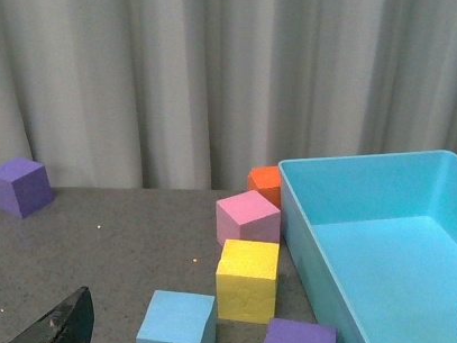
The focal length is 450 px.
Question: Is the yellow cube seen at (246, 274) under 5 inches wide? Format: JSON
Answer: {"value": true}

Question: Horizontally in the photo, is the path from the block seen at (176, 334) to the yellow cube seen at (246, 274) to the right or to the left? Format: JSON
Answer: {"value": "right"}

Question: Ignoring left and right, is the block seen at (176, 334) up or down from the yellow cube seen at (246, 274) in the picture? Format: JSON
Answer: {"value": "down"}

